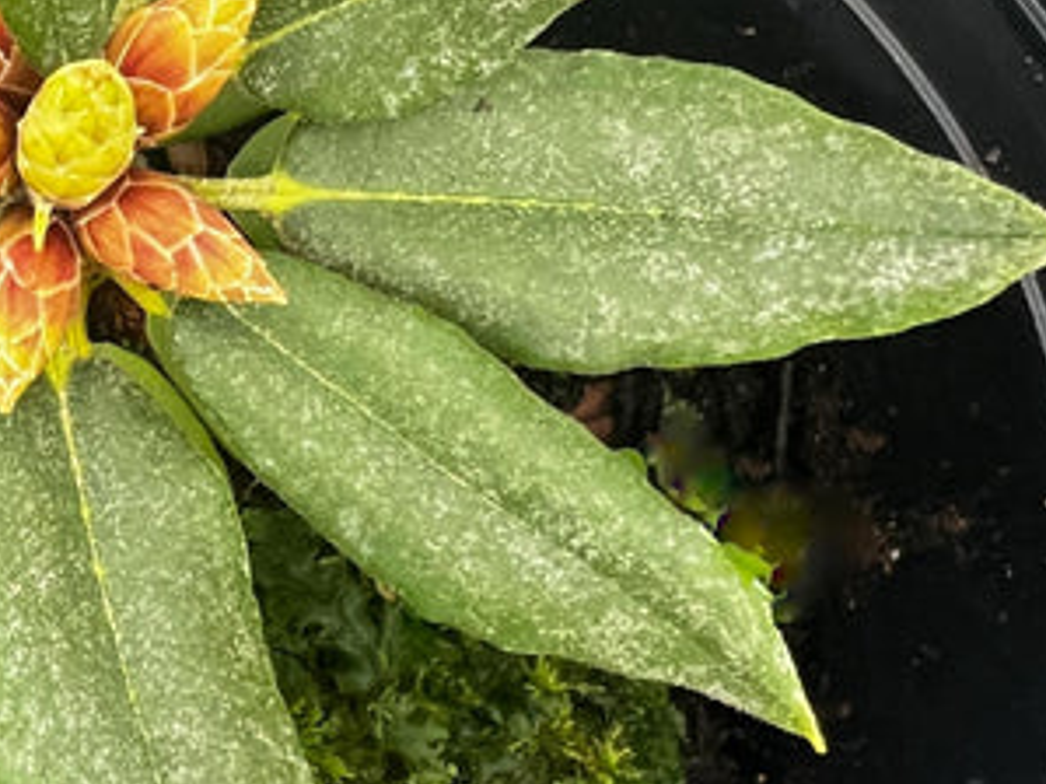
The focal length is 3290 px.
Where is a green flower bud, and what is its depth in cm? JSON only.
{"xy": [78, 134], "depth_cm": 29.4}
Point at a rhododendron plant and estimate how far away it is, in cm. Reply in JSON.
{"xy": [131, 232], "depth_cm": 31.0}
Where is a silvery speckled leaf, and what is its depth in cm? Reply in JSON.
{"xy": [141, 715], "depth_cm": 30.5}
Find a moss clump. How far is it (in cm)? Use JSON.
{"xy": [386, 754], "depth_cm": 38.7}
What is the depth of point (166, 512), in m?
0.316
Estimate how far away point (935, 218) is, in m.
0.298
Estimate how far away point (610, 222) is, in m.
0.313
